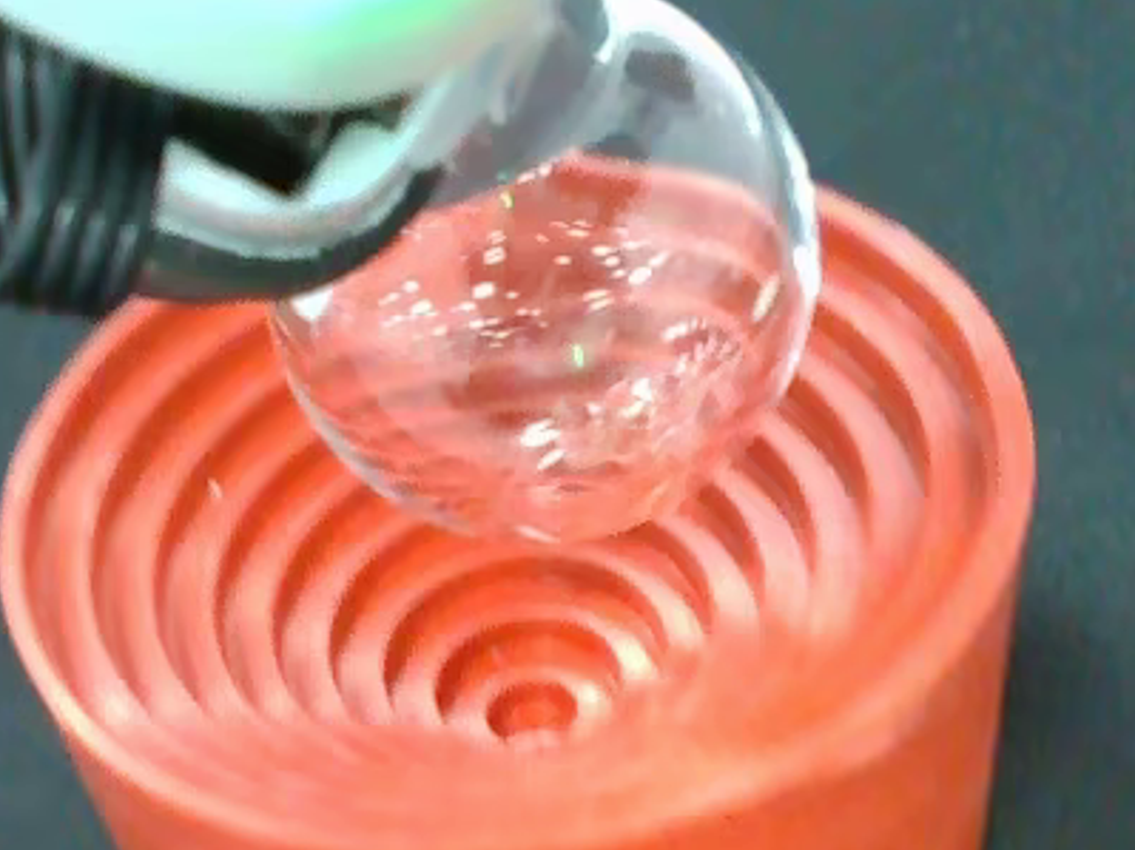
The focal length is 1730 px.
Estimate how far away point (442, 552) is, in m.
0.188
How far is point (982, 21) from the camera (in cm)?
29.2
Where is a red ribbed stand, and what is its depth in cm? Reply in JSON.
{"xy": [553, 805], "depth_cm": 13.7}
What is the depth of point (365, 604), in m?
0.185
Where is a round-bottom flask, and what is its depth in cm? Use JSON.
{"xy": [564, 319], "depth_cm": 14.6}
